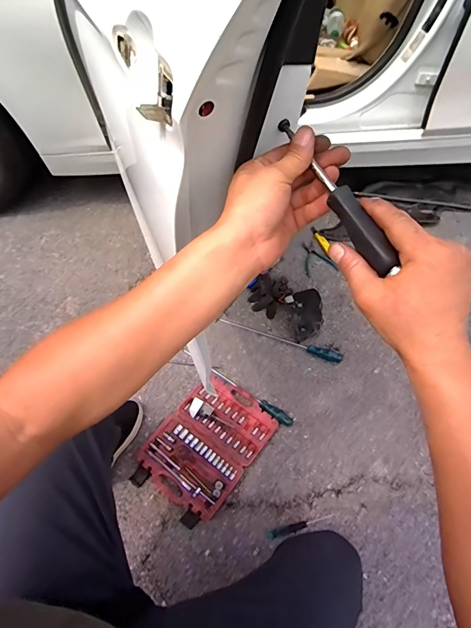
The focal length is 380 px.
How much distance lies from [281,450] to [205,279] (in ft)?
2.664

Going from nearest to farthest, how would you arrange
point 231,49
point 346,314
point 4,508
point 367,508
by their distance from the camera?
point 231,49 → point 4,508 → point 367,508 → point 346,314

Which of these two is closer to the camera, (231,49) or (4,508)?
(231,49)

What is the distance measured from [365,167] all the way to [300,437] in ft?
3.805

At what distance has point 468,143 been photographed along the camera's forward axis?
146.3 cm

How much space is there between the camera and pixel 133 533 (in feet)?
2.986

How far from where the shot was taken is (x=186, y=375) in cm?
118.0

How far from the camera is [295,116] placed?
38.4 centimetres

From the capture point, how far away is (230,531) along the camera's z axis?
91.0cm

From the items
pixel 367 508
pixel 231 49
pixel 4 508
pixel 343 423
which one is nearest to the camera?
pixel 231 49

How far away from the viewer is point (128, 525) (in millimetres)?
919

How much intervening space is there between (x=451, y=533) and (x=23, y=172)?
70.44 inches

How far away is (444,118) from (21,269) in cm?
164.2

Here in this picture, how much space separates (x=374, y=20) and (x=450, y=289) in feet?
4.776

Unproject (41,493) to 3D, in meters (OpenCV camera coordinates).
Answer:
(-0.263, 0.244, 0.518)

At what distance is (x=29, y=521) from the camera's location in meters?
0.511

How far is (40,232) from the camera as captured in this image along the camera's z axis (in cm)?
159.5

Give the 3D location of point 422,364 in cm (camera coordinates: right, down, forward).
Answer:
(14.4, 3.9, 29.3)

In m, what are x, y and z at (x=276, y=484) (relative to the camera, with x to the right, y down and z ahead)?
(0.106, 0.441, 0.984)

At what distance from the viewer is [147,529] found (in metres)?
0.916

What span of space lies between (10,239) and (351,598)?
165.0 cm

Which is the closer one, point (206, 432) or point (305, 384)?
point (206, 432)

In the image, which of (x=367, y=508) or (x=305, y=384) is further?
(x=305, y=384)
